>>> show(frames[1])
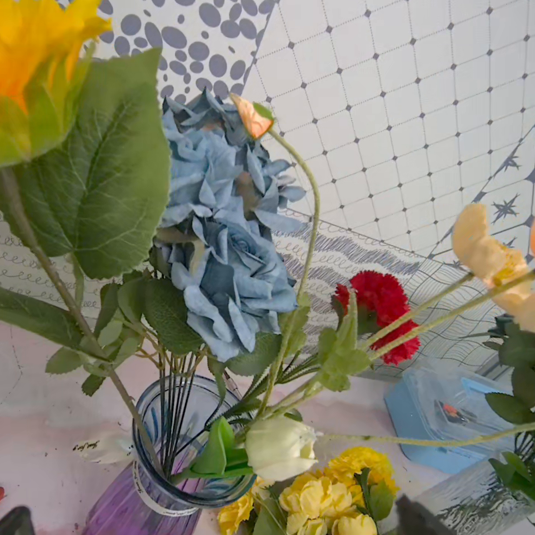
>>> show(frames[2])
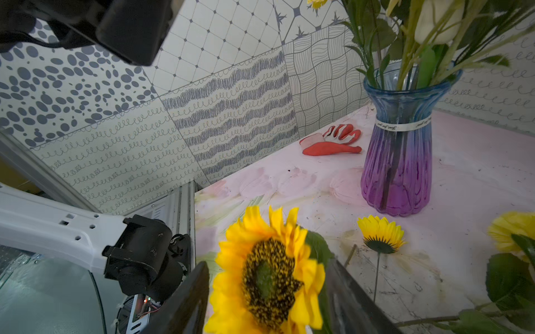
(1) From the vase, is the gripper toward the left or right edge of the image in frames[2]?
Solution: Left.
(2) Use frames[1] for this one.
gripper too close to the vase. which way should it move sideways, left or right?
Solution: Right.
